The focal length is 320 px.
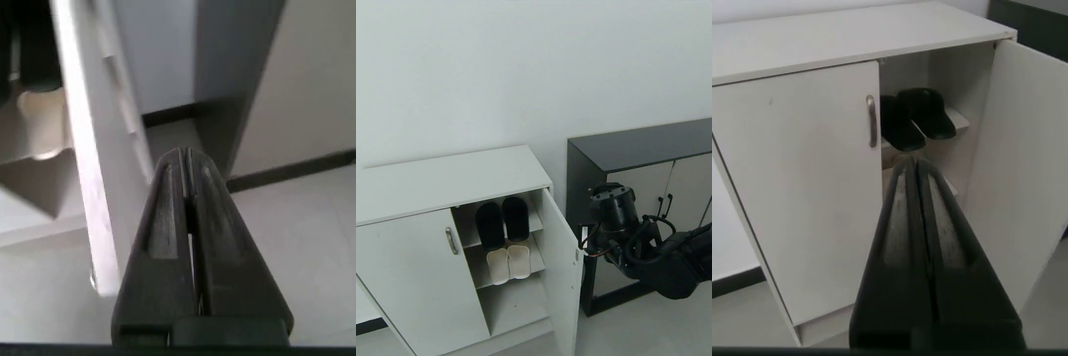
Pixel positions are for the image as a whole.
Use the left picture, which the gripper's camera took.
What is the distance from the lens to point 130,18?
2.274 ft

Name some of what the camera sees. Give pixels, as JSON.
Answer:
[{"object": "open door", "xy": [94, 148]}]

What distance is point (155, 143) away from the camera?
1133 mm

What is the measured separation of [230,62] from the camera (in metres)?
0.592

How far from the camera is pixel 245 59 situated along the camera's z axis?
0.520m

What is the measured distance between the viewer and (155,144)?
1.131 m

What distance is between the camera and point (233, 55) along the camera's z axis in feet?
1.855
